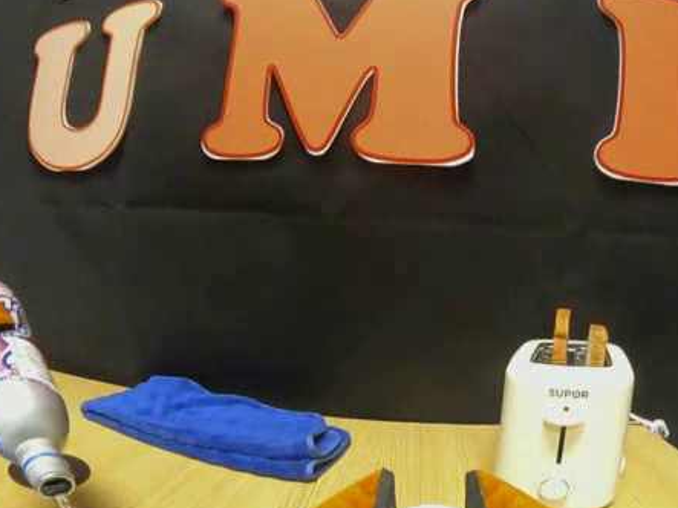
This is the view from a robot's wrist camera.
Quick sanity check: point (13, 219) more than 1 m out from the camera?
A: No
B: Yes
A

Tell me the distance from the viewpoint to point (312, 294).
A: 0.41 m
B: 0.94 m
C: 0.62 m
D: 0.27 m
C

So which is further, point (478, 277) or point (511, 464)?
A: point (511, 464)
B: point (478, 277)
B

